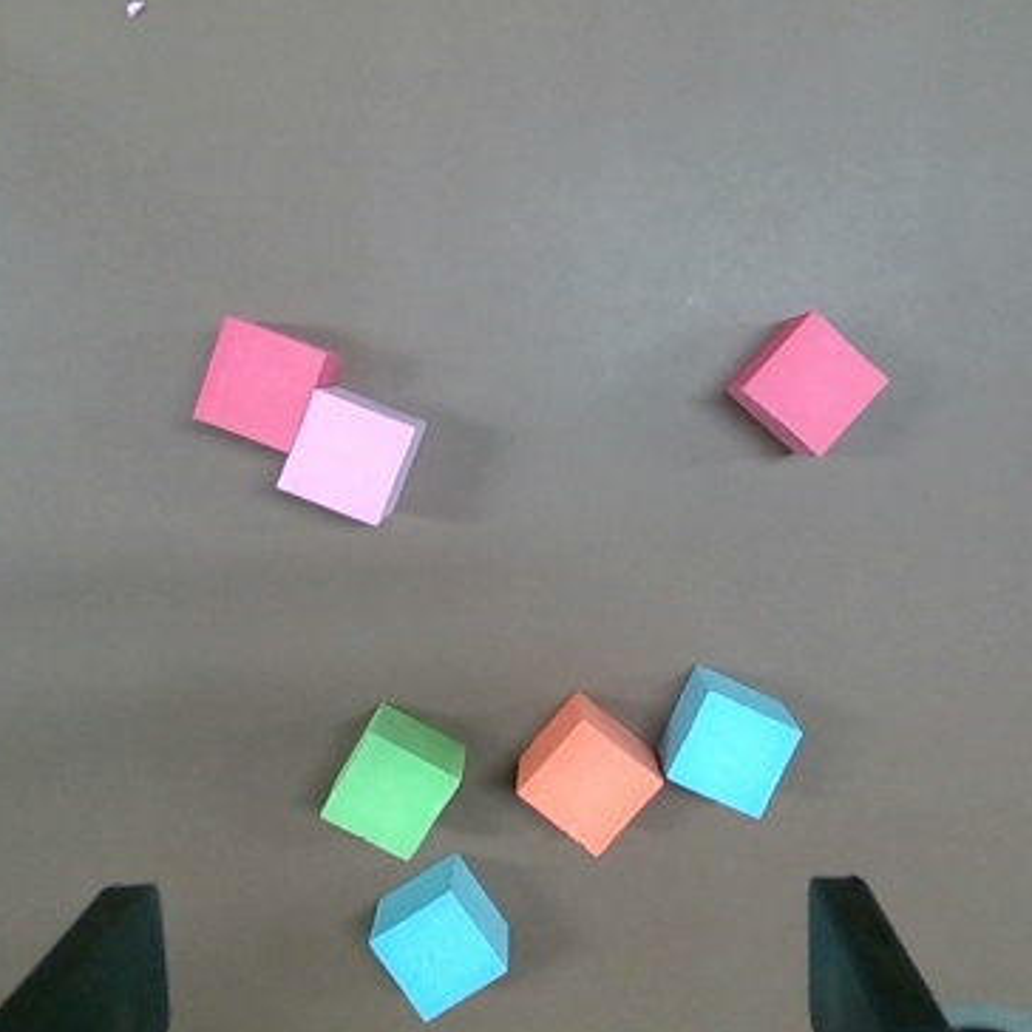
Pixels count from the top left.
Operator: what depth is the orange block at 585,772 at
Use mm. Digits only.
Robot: 631
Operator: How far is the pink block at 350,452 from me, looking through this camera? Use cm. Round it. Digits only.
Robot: 60
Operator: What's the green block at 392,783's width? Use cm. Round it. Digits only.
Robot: 6
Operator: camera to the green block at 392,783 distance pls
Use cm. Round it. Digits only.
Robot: 63
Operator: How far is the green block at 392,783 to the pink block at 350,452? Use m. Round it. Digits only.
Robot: 0.19
